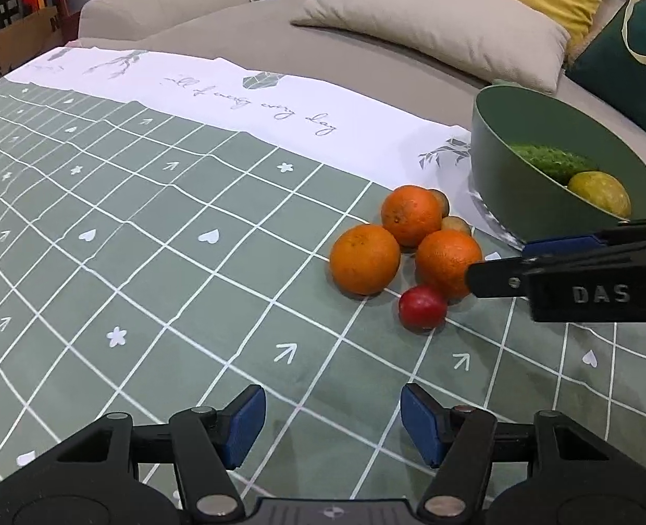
Identify the one closer to the camera: the spot at (131, 58) or the spot at (241, 428).
the spot at (241, 428)
Identify the one closer to the camera: the spot at (446, 221) or the spot at (92, 7).
the spot at (446, 221)
Identify the one closer to the camera: the spot at (248, 2) or the spot at (131, 272).
the spot at (131, 272)
